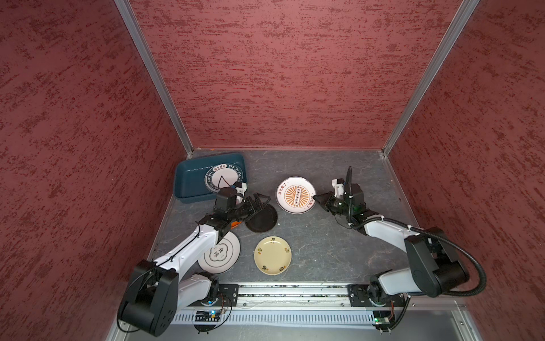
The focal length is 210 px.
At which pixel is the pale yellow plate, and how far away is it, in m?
(273, 255), 0.847 m
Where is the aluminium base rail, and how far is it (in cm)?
(251, 295), 76.4 cm
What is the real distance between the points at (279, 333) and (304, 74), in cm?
100.6
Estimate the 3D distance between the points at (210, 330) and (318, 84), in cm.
105.7
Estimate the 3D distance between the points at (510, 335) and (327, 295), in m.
0.522
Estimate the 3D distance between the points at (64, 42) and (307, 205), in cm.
90.6
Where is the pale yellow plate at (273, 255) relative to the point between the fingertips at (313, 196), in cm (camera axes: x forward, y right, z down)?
-5.1, -17.5, 23.3
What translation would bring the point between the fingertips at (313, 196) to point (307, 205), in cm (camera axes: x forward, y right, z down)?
-1.7, -3.0, 3.7
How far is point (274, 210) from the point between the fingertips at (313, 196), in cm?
20.1
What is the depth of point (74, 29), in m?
0.565
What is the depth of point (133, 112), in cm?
79.2
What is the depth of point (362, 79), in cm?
94.5
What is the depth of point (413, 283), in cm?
48.2
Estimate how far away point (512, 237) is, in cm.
59.7
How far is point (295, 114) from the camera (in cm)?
108.5
